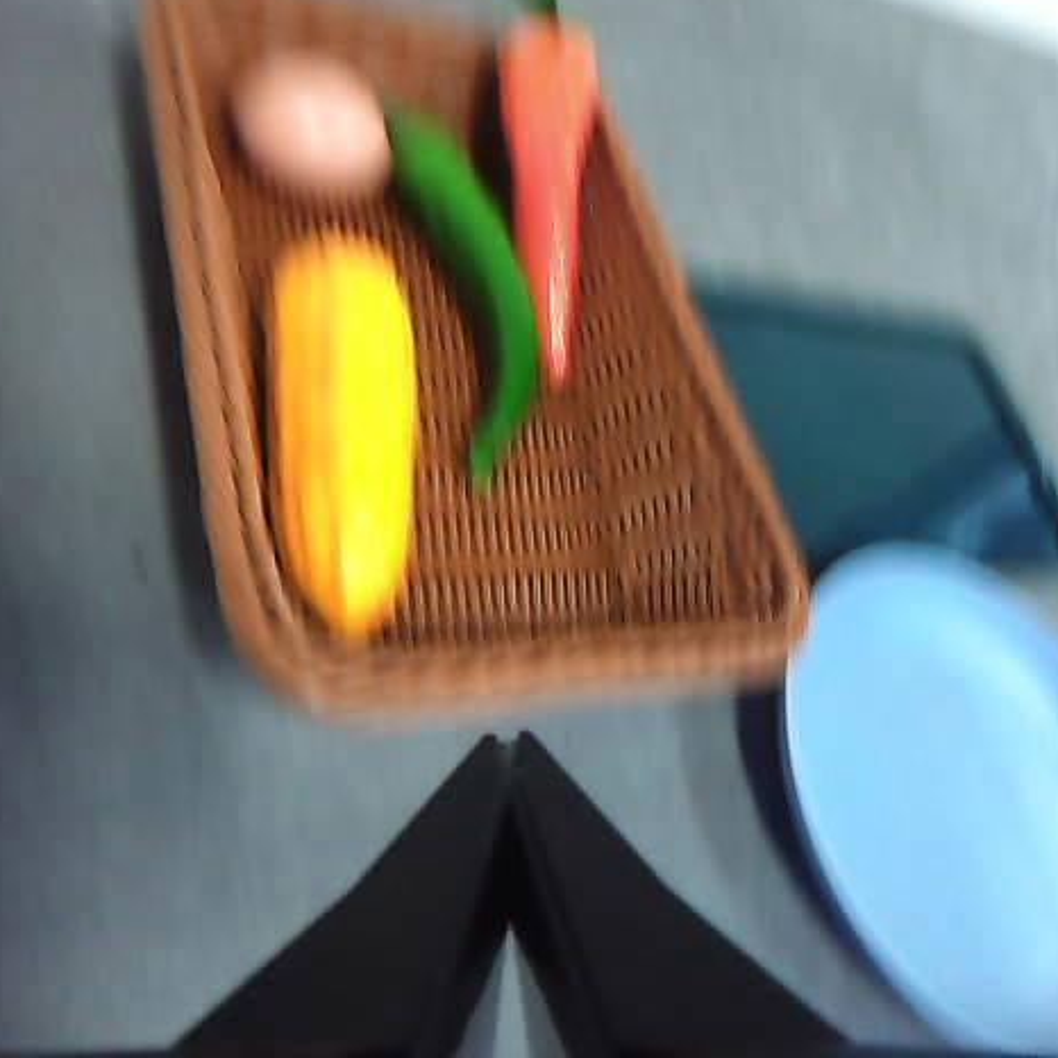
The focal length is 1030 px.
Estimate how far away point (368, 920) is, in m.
0.08
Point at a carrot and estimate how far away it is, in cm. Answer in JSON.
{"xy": [550, 160], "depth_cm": 41.1}
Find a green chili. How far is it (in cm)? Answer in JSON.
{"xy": [473, 287], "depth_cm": 39.7}
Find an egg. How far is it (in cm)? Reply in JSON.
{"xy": [314, 123], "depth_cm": 38.0}
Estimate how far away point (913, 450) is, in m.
0.52
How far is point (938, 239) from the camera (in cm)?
65.5
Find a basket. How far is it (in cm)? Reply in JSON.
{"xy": [652, 616], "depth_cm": 36.3}
